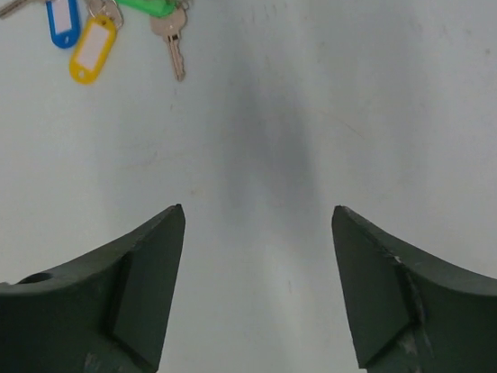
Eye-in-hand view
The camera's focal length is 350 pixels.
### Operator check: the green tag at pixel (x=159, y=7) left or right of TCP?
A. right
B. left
B

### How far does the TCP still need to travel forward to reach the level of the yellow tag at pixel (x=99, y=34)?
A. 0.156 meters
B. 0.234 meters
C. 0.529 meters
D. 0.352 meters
A

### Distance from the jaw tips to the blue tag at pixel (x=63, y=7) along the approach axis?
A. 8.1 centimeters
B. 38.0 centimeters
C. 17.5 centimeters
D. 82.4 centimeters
C

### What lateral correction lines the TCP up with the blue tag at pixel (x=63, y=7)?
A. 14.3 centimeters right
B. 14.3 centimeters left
B

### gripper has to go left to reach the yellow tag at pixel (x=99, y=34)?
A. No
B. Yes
B

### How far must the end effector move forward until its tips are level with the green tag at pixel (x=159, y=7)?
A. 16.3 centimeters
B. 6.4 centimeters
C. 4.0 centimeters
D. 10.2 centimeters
A

